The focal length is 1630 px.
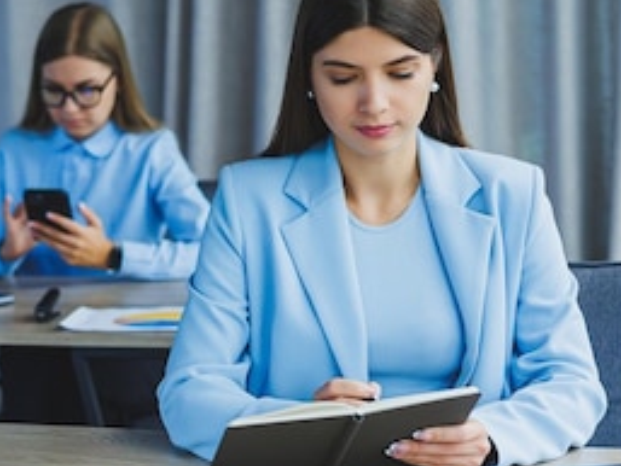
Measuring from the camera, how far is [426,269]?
2004 millimetres

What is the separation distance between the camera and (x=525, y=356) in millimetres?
1984

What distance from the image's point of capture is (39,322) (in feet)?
9.05

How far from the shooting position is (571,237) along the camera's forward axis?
368 centimetres

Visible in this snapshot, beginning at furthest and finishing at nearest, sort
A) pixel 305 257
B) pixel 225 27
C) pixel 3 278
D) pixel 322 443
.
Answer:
pixel 225 27
pixel 3 278
pixel 305 257
pixel 322 443

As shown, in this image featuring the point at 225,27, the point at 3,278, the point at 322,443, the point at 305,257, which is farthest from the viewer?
the point at 225,27

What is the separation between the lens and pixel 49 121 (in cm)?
345

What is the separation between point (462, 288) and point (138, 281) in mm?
1341

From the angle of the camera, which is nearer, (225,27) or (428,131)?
(428,131)

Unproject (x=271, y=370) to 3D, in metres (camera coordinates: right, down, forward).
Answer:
(-0.05, 0.17, 1.99)

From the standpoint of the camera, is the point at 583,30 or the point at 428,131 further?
the point at 583,30

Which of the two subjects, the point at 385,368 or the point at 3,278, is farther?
the point at 3,278

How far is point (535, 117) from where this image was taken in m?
3.70

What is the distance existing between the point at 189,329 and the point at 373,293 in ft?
0.75

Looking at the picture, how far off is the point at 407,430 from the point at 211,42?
229cm

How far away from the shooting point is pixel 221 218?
202 centimetres

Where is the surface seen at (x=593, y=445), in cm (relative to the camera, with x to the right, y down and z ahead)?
(38, 28, 220)

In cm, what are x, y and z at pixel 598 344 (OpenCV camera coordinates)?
(38, 15, 217)

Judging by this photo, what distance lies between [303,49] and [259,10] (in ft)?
5.90

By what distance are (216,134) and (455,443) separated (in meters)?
2.27

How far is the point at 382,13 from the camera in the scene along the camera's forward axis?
6.32ft

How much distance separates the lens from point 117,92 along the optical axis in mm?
3415

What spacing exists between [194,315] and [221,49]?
6.43 ft
